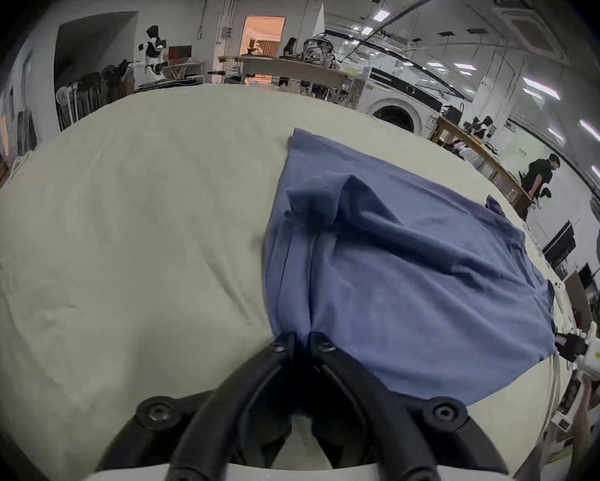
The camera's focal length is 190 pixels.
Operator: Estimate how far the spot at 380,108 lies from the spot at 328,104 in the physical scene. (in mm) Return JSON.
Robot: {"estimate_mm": 735}
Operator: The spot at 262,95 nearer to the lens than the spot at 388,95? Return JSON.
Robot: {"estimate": true}
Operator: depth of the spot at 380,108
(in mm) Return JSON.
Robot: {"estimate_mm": 1068}
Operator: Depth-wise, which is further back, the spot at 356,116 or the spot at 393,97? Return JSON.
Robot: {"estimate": "spot at 393,97"}
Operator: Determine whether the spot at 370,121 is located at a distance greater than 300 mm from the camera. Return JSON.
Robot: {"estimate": true}
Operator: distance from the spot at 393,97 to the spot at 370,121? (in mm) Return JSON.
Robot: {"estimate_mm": 779}
